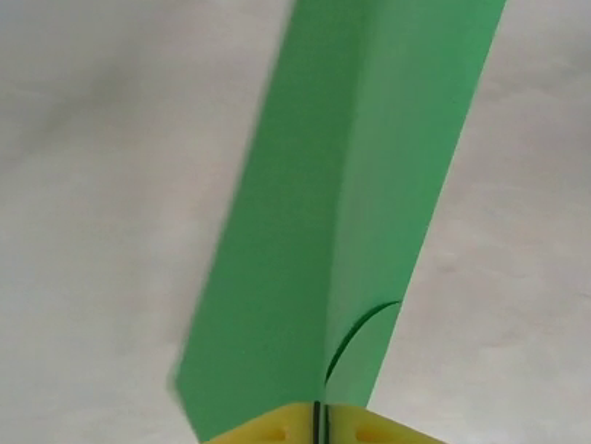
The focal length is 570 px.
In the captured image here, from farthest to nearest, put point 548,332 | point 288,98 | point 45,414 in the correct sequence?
point 548,332
point 288,98
point 45,414

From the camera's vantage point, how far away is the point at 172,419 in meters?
0.26

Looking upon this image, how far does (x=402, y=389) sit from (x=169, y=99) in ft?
0.59

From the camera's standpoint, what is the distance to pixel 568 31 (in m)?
0.32

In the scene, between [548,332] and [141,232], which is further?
[548,332]

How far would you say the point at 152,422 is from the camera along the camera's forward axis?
257mm

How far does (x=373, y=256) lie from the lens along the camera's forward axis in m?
0.28

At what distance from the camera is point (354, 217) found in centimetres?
28.1

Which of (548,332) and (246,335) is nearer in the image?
(246,335)

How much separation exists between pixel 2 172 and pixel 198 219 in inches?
3.42

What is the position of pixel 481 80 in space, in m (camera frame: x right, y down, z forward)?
(0.101, -0.077, 0.307)

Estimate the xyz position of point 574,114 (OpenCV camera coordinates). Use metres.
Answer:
(0.159, -0.061, 0.319)

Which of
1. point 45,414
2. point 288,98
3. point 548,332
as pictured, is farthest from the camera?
point 548,332

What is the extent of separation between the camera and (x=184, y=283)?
265mm

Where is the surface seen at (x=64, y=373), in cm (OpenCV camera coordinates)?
(-10.0, 6.6, 25.1)

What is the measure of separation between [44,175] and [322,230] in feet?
0.42

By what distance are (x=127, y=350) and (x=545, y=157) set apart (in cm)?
23.9

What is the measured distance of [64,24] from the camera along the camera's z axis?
0.26 metres

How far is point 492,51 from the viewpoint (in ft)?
1.02

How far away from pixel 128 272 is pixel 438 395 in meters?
0.16

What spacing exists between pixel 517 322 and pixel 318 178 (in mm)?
132

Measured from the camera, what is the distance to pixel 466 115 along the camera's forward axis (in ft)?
1.00
